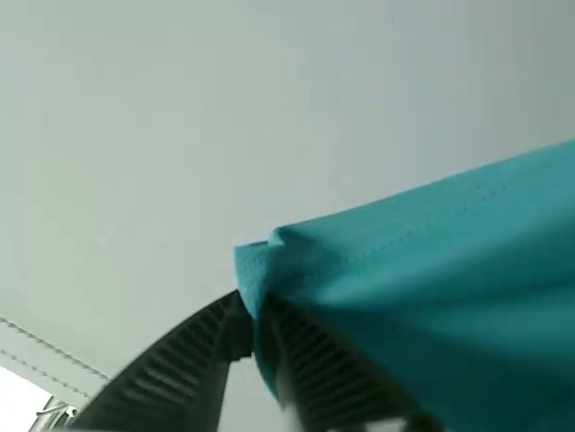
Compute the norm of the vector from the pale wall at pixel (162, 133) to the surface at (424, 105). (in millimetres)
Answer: 256 millimetres.
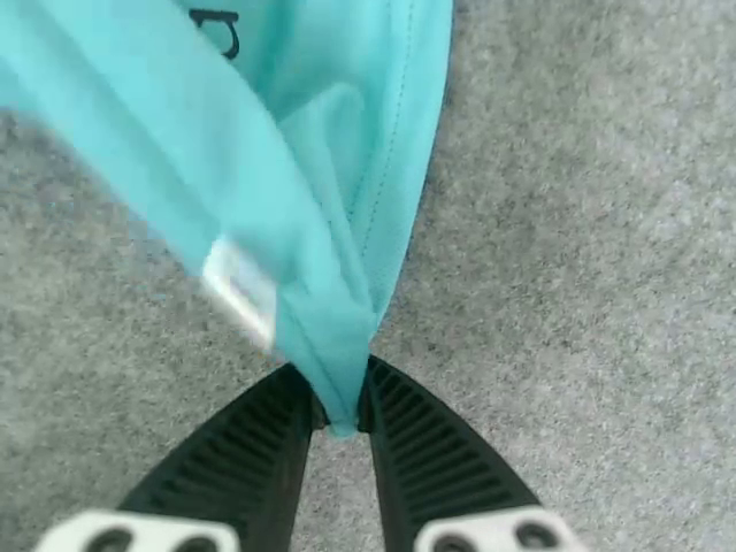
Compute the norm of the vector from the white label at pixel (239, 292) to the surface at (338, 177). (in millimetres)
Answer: 48 millimetres.
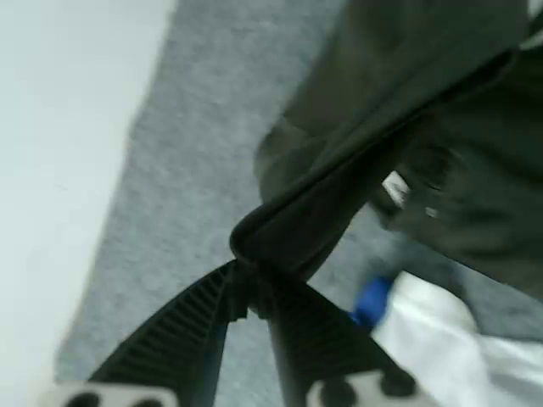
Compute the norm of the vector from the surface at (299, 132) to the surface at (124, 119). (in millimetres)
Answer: 198 millimetres.
